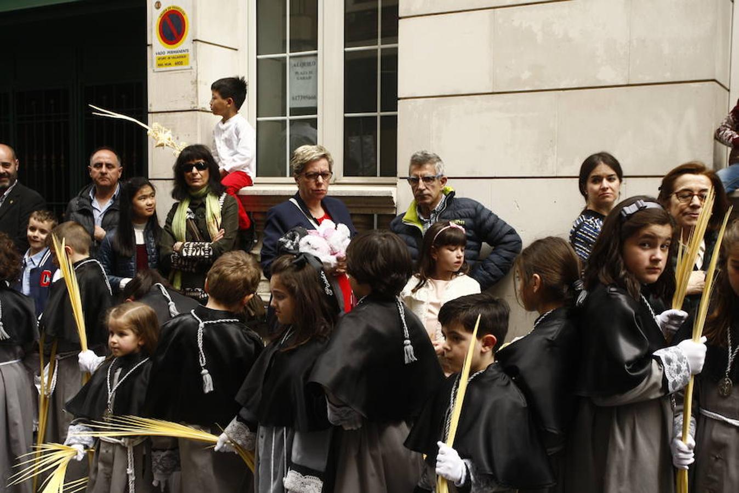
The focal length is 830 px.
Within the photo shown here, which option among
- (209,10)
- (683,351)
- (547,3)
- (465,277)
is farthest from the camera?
(209,10)

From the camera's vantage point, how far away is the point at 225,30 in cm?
781

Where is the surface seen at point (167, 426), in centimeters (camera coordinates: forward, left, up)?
(414, 101, -90)

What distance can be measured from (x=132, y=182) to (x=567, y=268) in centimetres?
390

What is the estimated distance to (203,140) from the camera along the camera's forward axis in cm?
762

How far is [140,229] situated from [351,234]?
1.87 m

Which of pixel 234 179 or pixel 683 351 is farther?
pixel 234 179

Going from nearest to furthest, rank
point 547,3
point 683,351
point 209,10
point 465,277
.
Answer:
point 683,351 < point 465,277 < point 547,3 < point 209,10

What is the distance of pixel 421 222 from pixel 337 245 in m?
1.49

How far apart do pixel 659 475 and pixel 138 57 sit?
8.76 meters

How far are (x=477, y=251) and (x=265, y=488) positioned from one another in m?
2.63

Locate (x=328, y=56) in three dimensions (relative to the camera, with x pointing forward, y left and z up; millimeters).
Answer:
(7516, 371, 1723)

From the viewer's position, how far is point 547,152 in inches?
242

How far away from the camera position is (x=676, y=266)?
4.08 metres

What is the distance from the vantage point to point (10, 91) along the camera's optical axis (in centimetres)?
1150

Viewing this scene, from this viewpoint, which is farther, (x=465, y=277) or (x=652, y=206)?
(x=465, y=277)

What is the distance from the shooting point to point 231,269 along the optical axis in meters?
4.29

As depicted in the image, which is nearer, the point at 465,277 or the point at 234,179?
the point at 465,277

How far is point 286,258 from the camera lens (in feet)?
13.0

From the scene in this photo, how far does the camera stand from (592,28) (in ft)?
19.6

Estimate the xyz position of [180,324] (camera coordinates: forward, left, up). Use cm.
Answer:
(425, 97, -40)

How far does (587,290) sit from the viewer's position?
3434 mm

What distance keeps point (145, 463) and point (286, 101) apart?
4197 mm
